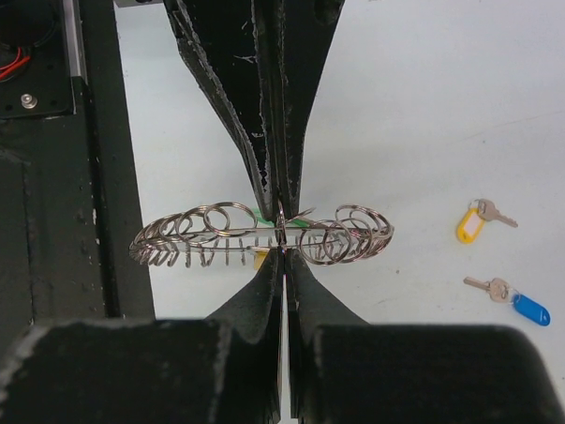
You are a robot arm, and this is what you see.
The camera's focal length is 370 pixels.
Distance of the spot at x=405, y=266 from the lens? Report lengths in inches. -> 15.3 inches.
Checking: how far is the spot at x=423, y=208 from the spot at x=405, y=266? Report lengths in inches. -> 2.7 inches.
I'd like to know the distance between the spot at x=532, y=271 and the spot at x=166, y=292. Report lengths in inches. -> 15.7 inches.
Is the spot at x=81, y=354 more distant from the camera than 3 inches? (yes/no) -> No.
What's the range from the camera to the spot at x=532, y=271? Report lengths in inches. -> 16.0 inches.
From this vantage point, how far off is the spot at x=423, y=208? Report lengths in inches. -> 15.9 inches.
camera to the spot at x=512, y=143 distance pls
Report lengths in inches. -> 17.3 inches.
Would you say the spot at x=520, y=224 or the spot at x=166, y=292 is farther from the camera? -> The spot at x=520, y=224.
